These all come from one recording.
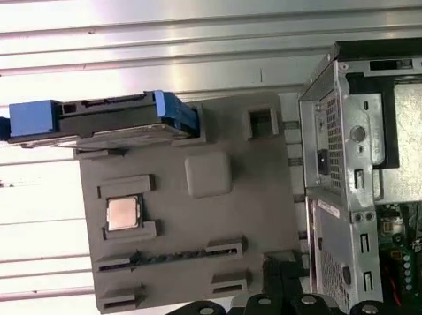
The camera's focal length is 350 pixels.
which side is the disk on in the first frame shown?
left

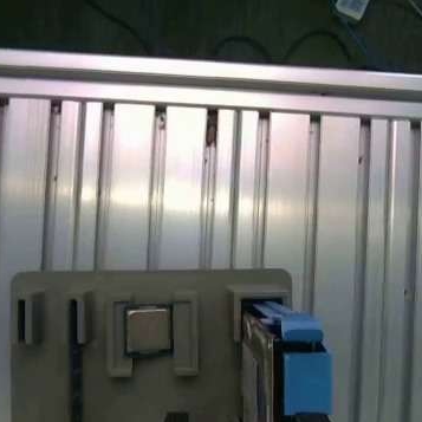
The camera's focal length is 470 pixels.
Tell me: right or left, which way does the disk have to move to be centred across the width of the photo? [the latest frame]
left

